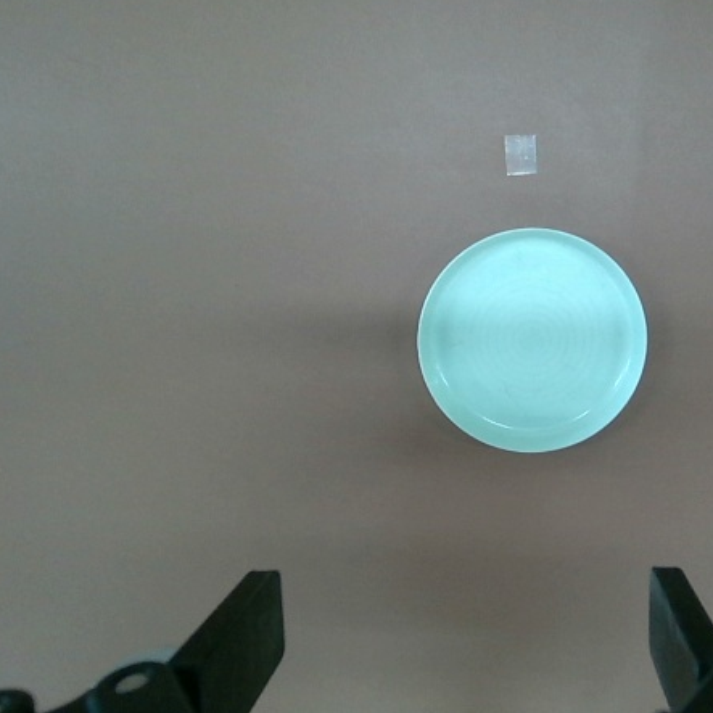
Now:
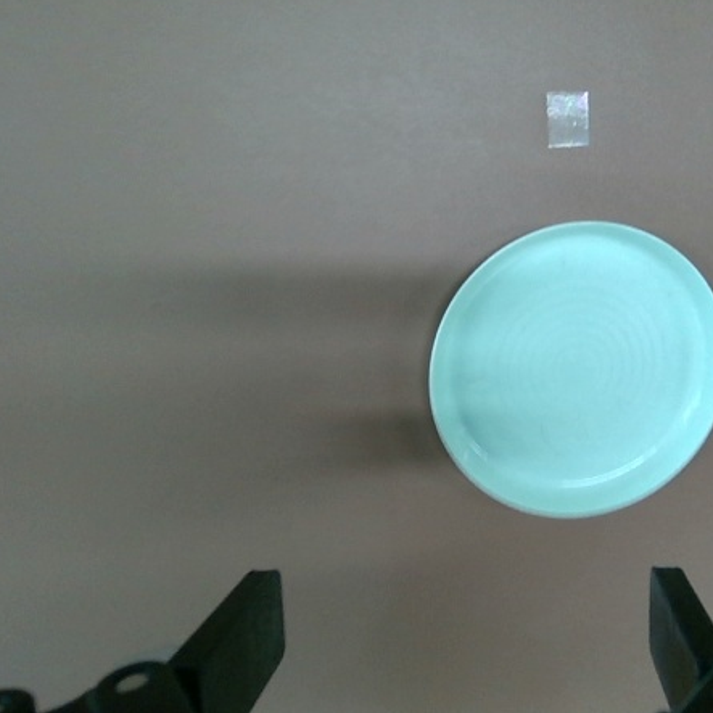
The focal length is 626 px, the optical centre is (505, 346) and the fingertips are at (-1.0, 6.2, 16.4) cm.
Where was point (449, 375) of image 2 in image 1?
[435, 339]
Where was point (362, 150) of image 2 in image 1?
[374, 179]
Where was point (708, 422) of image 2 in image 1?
[635, 382]
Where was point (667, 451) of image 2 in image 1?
[606, 404]
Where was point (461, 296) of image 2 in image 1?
[441, 280]
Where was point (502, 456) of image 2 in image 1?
[478, 405]
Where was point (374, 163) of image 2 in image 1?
[382, 188]
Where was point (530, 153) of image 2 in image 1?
[493, 179]
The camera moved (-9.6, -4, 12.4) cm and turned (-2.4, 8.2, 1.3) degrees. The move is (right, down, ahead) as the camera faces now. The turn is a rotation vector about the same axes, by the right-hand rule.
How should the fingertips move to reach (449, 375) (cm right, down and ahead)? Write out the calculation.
Match in image 1: (435, 339)
Lens distortion: small
With the camera's turn undone = (435, 339) rotated by (2.4, -8.2, -1.3) degrees = (342, 315)
Disparity in x = 342 − 449 = -107 px
Pixels from centre = 342 − 505 = -163 px
Depth = (focal length × move right − pixels from centre × move ahead) ÷ disparity = (626 × (-9.6) − (-163) × 12.4) ÷ (-107) = (-6009.6 − (-2021.2)) ÷ (-107) = -3988.4 ÷ (-107) = 37.3 cm
Right of the camera = (x − centre x) × depth ÷ focal length = (449 − 505) × 37.3 ÷ 626 = -3.3 cm
Down from the camera = (y − centre y) × depth ÷ focal length = (375 − 346) × 37.3 ÷ 626 = 1.7 cm
From the fingertips = (right, down, depth) − fingertips = (-3.3, 1.7, 37.3) − (-1.0, 6.2, 16.4) = (-2.3, -4.5, 20.9) cm
Would closing now pinch that exact spot? no
